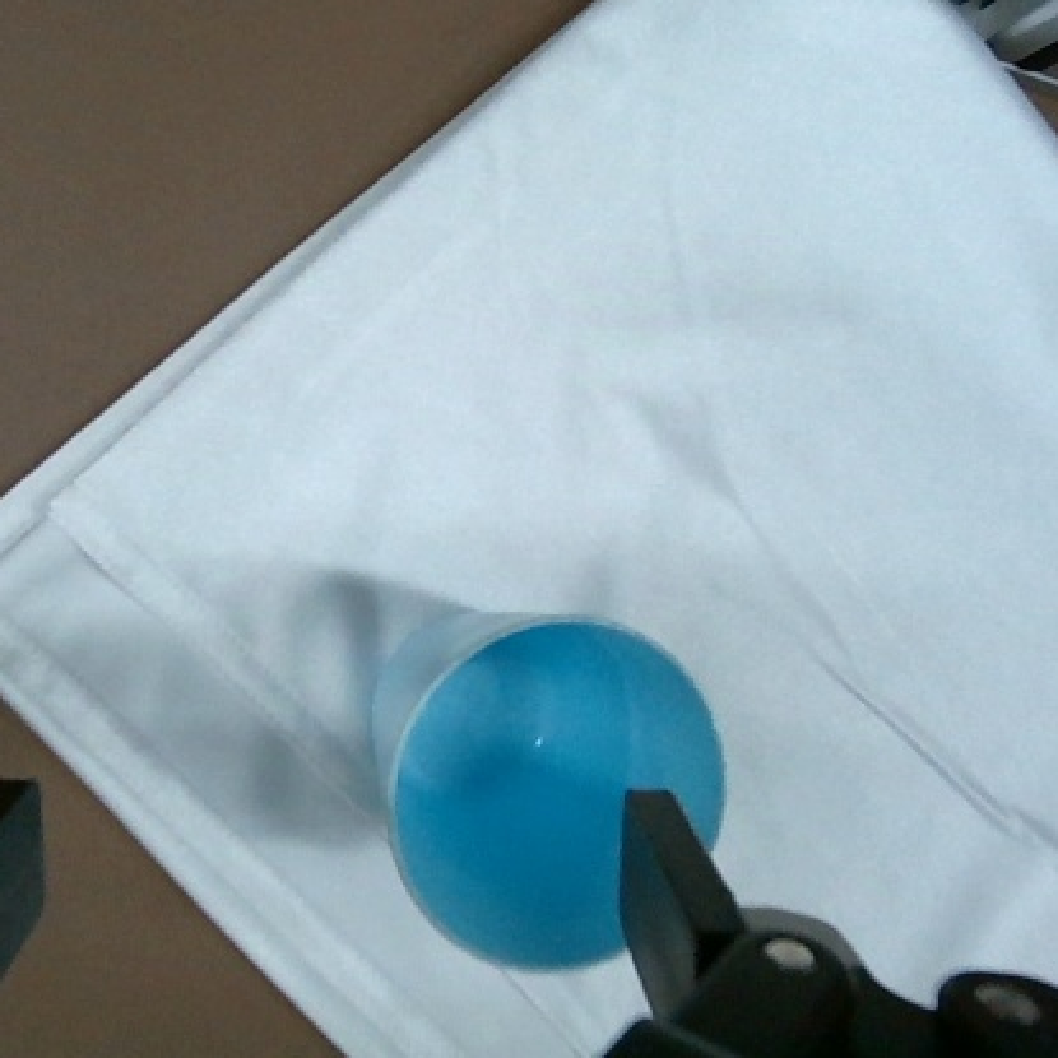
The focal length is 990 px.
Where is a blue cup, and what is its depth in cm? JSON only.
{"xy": [516, 722], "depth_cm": 27.7}
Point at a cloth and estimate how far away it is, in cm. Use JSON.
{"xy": [748, 345], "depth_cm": 30.0}
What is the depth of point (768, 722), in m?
0.299
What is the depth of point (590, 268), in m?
0.291
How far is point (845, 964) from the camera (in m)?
0.105
